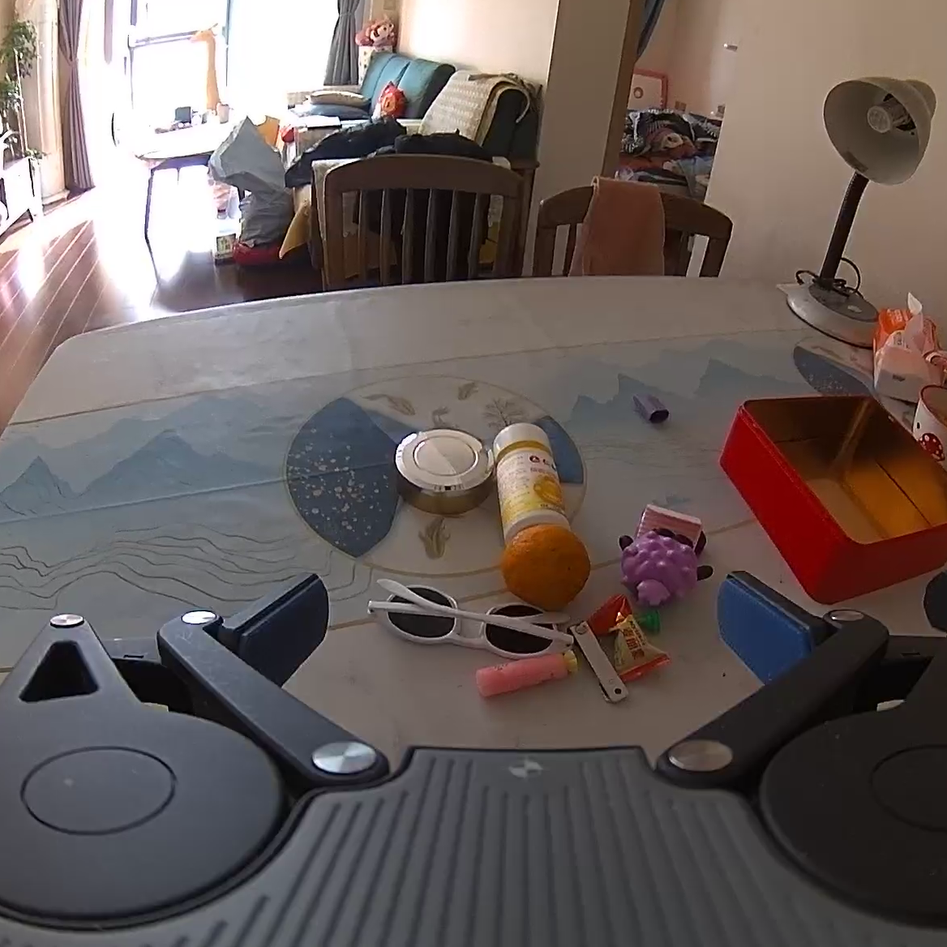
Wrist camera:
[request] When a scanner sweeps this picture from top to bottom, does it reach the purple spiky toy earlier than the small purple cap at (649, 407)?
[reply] No.
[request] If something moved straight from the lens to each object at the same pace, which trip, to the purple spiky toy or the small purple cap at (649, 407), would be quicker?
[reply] The purple spiky toy.
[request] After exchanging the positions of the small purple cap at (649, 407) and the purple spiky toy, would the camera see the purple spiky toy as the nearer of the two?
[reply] No.
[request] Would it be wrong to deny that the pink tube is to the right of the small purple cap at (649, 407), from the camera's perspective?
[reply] No.
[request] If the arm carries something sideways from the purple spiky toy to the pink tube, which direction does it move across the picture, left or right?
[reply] Left.
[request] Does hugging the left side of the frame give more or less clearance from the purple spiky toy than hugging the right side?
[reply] More.
